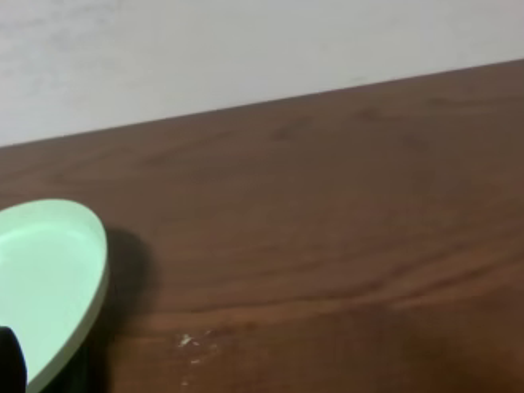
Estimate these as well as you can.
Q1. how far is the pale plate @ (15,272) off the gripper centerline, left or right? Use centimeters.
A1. 18.0 centimeters to the left

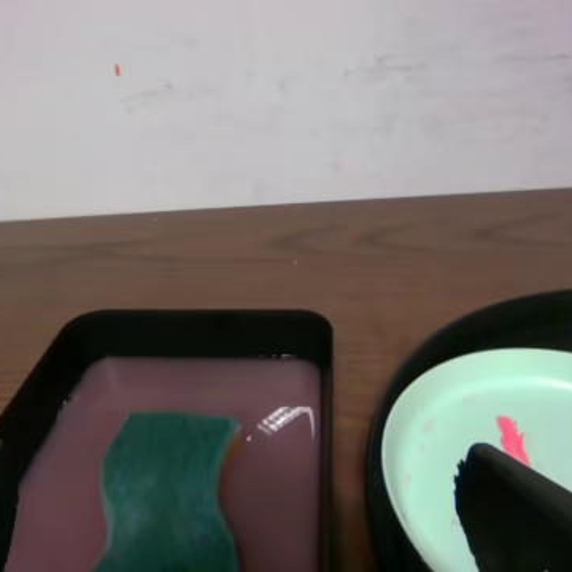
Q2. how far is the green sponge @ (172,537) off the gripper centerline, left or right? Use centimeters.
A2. 2.9 centimeters to the left

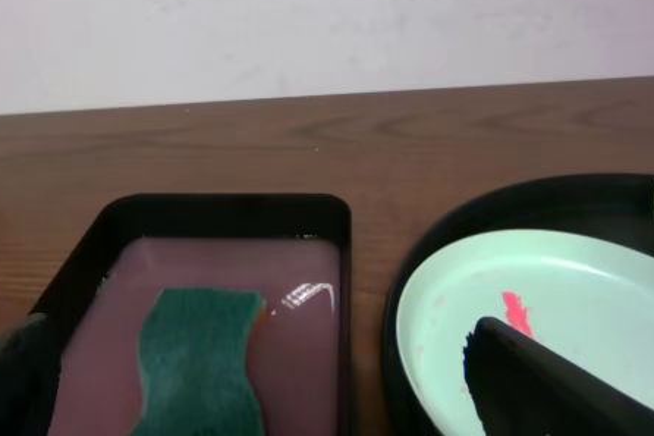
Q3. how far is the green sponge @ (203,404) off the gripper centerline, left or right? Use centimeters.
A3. 2.9 centimeters to the left

